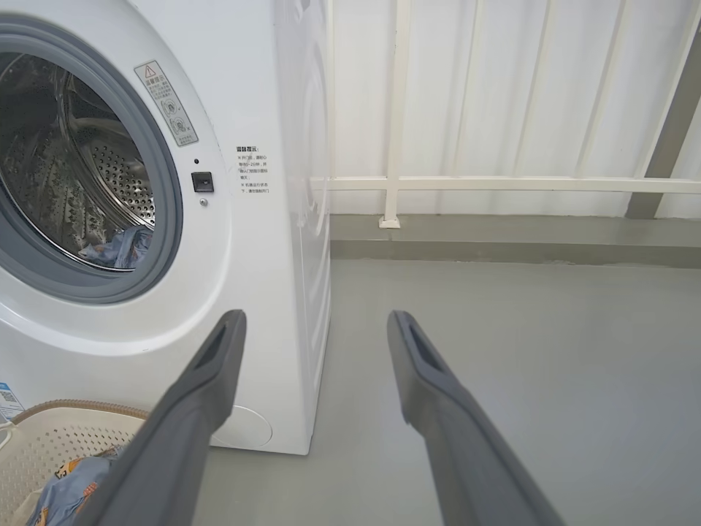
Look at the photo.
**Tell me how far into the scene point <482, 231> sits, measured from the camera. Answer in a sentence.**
Point <482, 231> sits 118.1cm from the camera.

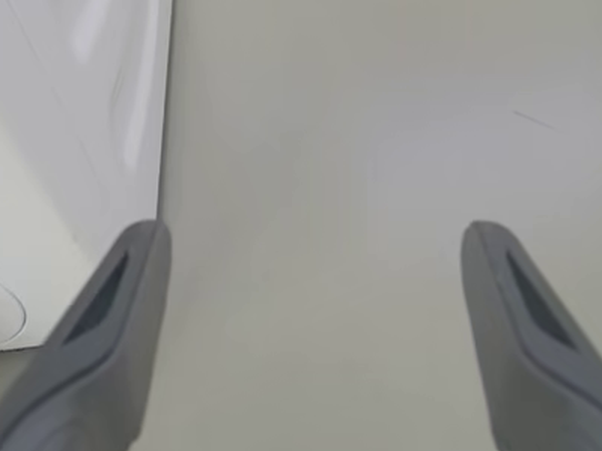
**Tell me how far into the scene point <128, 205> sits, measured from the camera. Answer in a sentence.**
Point <128, 205> sits 43.5cm from the camera.

